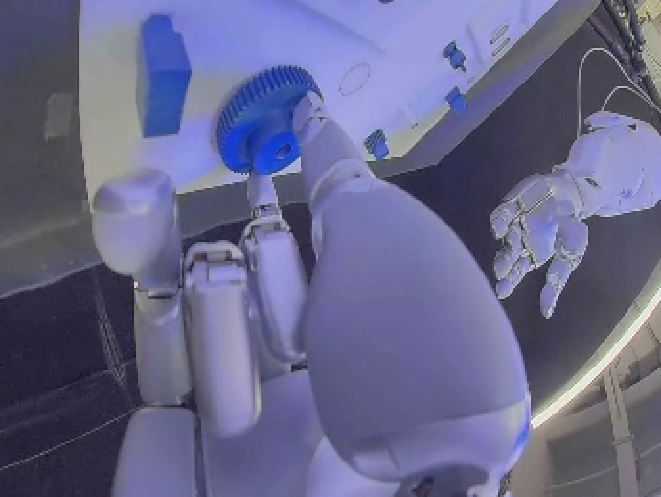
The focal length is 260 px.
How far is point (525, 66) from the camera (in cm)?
41.9
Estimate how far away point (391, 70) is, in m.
0.17
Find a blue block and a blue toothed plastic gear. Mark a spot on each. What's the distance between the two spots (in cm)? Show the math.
Blue block: at (165, 70), depth ~ 5.4 cm
Blue toothed plastic gear: at (255, 133), depth ~ 11.7 cm
Difference across the image ~ 0.6 cm
Depth difference = 11.7 - 5.4 = 6.3 cm
Distance = sqrt(difference across the image**2 + depth difference**2) = sqrt(0.6**2 + 6.3**2) = 6.3 cm
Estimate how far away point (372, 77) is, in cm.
16.8
